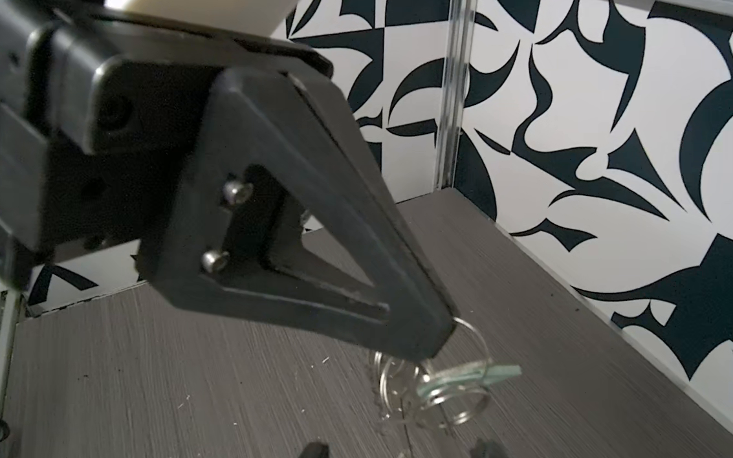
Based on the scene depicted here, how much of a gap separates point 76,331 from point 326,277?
61.1 cm

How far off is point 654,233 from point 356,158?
56.5cm

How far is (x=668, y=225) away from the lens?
20.43 inches

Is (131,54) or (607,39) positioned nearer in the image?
(131,54)

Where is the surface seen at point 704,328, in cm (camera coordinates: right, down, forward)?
(42.2, 11.6, 50.6)

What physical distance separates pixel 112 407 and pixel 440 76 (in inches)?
26.88

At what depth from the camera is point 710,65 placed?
0.431 metres

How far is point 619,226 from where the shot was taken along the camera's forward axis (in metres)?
0.583

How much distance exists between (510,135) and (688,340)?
390 millimetres

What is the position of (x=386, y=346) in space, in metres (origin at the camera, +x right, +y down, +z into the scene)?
(0.006, 0.029, 0.117)

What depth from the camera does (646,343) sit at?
584 mm

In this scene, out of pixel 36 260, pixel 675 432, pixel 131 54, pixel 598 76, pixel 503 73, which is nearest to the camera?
pixel 131 54

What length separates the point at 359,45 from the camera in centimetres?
70.8

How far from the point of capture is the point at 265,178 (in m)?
0.118

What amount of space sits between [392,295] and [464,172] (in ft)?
2.628

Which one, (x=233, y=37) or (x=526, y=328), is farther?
(x=526, y=328)

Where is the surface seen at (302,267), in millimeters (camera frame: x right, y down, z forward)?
(-19, 11, 138)

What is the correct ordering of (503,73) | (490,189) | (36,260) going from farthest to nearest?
(490,189), (503,73), (36,260)

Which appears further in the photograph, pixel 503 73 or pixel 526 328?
pixel 503 73

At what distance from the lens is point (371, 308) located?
0.119 m

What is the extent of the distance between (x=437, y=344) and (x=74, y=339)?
632 millimetres

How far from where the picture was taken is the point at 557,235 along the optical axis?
688 mm

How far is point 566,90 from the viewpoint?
604 millimetres
